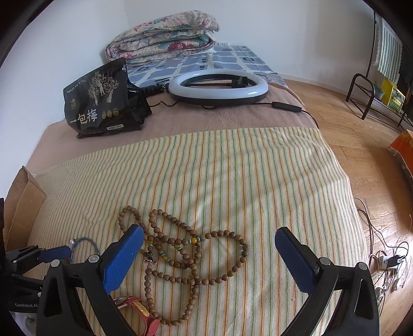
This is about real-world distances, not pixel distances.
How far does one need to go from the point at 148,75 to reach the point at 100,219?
67.7 centimetres

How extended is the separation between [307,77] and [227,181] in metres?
1.726

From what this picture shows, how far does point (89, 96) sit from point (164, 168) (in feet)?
0.871

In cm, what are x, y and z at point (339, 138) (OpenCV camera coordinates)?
(79.5, -24.9, 69.7)

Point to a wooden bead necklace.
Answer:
[196, 259]

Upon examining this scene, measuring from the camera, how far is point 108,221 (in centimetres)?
17.4

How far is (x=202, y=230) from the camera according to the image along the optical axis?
0.164m

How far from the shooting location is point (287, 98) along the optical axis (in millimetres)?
325

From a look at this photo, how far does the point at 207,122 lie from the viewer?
0.275 m

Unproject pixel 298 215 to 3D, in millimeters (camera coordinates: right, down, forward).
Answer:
(106, 41, 161)

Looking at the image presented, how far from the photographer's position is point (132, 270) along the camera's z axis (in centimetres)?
14.1

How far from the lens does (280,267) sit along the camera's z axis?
13.3 centimetres

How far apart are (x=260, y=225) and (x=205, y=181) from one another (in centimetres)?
8.4

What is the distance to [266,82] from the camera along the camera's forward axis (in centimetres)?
32.1

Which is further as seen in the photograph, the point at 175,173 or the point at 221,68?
the point at 221,68

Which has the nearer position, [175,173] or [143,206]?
[143,206]

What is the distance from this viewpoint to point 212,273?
0.138 meters
